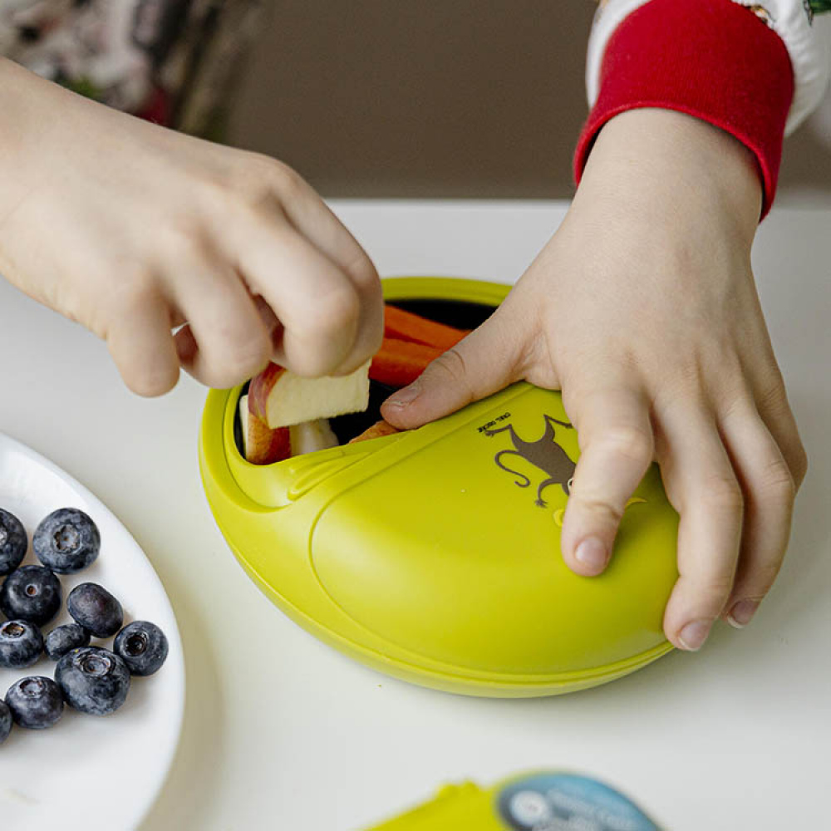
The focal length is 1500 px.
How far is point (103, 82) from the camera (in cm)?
68.2
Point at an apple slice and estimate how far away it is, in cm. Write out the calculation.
Pixel: (306, 395)
Opposite edges: (248, 400), (368, 391)
Size in the image = √((368 − 248)² + (400 − 391)²) = 120 px
Physical size ≈ 3.8 cm
Depth = focal length × physical size ÷ size in the image = 1500 × 3.8 ÷ 120 = 47.5 cm
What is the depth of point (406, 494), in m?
0.46
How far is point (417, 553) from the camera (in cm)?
44.1
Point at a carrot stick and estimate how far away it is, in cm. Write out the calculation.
Pixel: (420, 329)
Opposite edges: (384, 319), (459, 340)
Size in the image = √((459 − 384)² + (340 − 319)²) = 78 px
Physical size ≈ 2.8 cm
Depth = focal length × physical size ÷ size in the image = 1500 × 2.8 ÷ 78 = 53.8 cm
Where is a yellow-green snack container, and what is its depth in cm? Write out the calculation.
Pixel: (449, 540)
Opposite edges: (199, 454), (661, 610)
Size in the image = √((661 − 199)² + (610 − 454)²) = 488 px
Physical size ≈ 14.6 cm
Depth = focal length × physical size ÷ size in the image = 1500 × 14.6 ÷ 488 = 44.9 cm
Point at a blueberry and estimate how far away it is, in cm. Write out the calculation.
Pixel: (93, 680)
Opposite edges: (57, 662), (126, 696)
Size in the image = √((126 − 57)² + (696 − 662)²) = 77 px
Physical size ≈ 2.2 cm
Depth = focal length × physical size ÷ size in the image = 1500 × 2.2 ÷ 77 = 42.9 cm
